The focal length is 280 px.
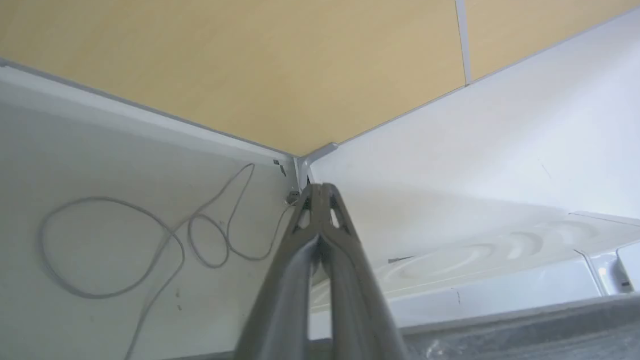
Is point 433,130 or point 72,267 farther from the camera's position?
point 433,130

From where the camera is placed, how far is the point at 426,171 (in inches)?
40.87

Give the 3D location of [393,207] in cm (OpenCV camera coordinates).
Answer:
(28.5, 10.8, 108.2)

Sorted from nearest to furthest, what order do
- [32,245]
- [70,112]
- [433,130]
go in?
[32,245] → [70,112] → [433,130]

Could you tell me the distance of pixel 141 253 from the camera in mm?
605

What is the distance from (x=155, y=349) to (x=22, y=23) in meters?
0.606

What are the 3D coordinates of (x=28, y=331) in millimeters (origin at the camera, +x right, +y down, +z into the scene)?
(-451, 235, 412)

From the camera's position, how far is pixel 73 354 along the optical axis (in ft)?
1.462

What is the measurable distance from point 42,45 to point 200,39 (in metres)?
0.247

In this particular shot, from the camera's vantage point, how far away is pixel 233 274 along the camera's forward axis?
77.4 cm

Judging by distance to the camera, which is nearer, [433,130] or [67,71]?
[67,71]

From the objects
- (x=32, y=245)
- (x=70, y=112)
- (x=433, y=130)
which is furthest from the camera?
(x=433, y=130)

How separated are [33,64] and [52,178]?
207 mm

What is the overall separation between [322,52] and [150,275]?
0.608m

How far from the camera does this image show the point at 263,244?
916 mm

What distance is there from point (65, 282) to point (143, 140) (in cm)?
36.6

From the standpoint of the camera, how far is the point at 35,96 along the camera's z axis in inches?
20.67

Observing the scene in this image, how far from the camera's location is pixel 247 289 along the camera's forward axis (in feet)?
2.599

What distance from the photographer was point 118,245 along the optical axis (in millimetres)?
572

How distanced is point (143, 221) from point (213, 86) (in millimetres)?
346

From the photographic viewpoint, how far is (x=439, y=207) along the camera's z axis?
1006mm

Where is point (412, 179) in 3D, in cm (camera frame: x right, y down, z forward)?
(35.2, -0.1, 105.9)

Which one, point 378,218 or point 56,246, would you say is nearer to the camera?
point 56,246
